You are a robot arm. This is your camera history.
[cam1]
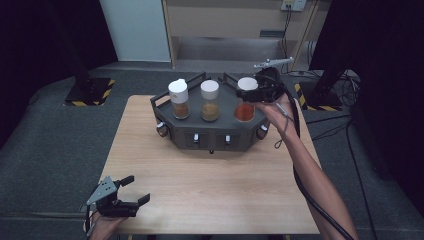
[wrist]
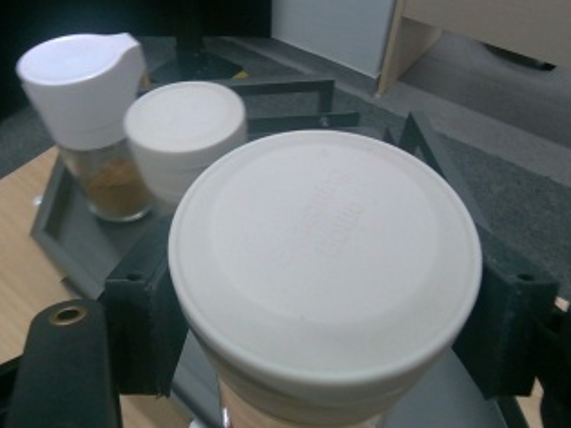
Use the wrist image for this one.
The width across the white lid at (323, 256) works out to 57 millimetres.
